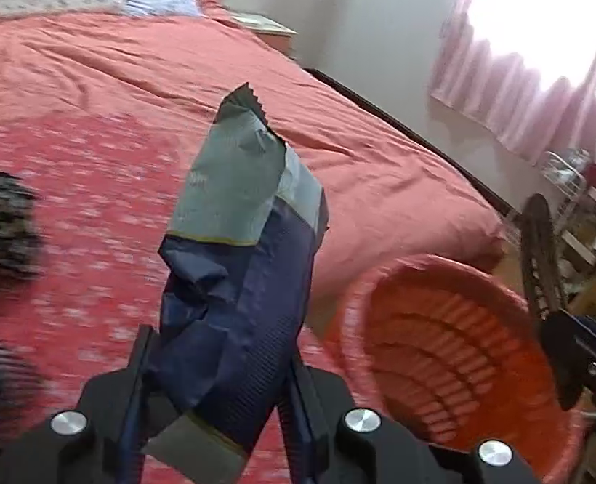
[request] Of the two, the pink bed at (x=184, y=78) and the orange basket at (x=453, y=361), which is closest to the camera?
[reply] orange basket
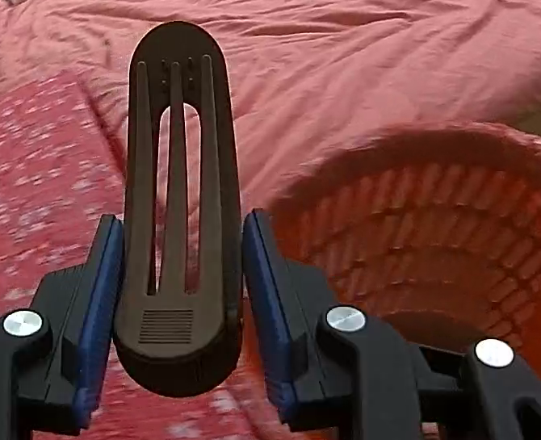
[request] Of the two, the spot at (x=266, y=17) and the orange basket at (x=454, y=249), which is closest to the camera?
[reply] orange basket at (x=454, y=249)
